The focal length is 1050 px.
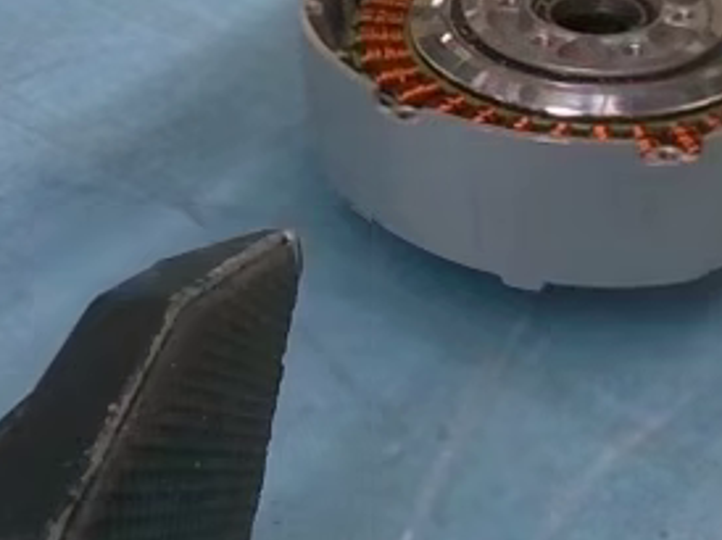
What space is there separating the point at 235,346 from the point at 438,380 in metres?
0.057

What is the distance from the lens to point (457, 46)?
0.150 metres

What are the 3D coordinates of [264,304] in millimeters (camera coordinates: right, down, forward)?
(-8, 3, 98)

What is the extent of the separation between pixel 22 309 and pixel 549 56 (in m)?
0.085

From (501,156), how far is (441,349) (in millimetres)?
35

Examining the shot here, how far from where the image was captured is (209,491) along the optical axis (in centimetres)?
8.6

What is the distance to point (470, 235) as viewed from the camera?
13.4 centimetres

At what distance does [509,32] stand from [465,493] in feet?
0.219

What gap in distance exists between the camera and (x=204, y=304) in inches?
3.36

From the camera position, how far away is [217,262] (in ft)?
0.302

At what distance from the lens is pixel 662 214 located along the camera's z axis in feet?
0.410

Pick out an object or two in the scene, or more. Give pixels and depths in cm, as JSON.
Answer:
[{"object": "housing", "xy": [594, 98], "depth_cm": 13.7}]

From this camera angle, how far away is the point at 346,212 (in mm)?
172

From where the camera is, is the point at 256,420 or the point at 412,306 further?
the point at 412,306

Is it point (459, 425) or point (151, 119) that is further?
point (151, 119)

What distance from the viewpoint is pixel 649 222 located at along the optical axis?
4.96 inches

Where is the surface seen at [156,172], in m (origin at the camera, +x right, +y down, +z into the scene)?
(-0.034, -0.017, 0.185)
